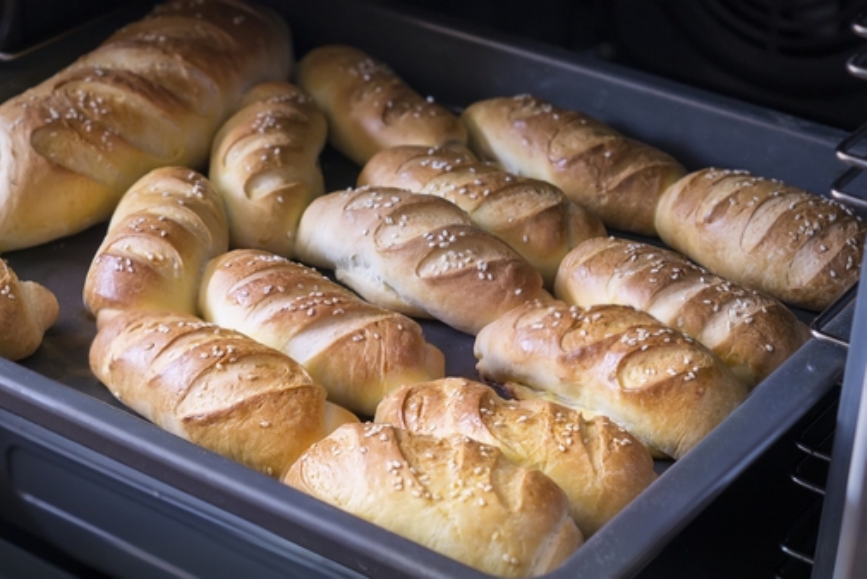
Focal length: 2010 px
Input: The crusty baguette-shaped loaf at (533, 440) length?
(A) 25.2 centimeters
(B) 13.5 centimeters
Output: B
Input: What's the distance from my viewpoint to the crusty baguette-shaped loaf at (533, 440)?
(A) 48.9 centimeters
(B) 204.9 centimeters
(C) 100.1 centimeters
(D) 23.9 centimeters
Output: C
